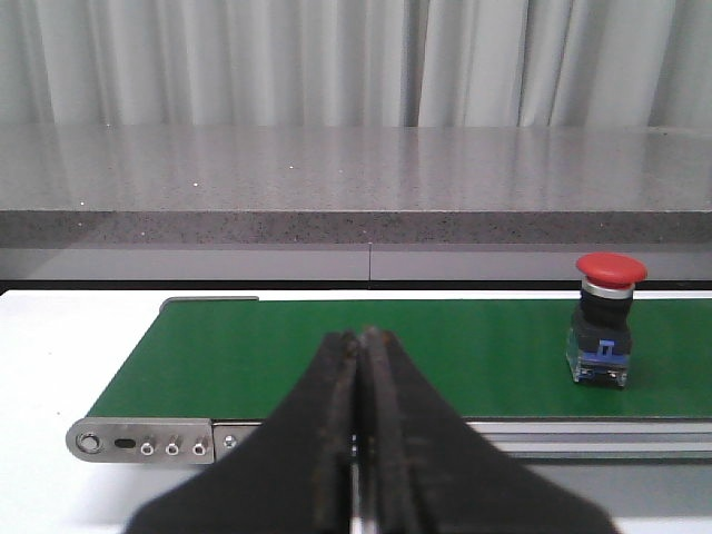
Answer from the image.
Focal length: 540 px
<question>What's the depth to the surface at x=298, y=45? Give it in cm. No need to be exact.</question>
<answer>Approximately 105 cm.</answer>
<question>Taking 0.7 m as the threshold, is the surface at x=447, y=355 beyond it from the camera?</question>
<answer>No.</answer>
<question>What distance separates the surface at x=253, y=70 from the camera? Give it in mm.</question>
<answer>Approximately 1053 mm.</answer>
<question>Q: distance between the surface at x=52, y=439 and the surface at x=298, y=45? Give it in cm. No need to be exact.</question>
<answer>Approximately 85 cm.</answer>
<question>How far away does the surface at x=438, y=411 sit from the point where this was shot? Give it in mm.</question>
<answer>Approximately 82 mm.</answer>
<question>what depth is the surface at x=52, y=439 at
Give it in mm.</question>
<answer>Approximately 391 mm.</answer>
